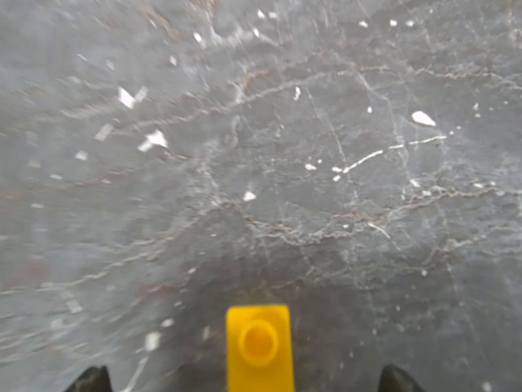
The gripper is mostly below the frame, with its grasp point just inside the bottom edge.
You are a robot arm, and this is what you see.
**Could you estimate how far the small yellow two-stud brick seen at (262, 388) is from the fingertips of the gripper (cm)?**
1.3 centimeters.

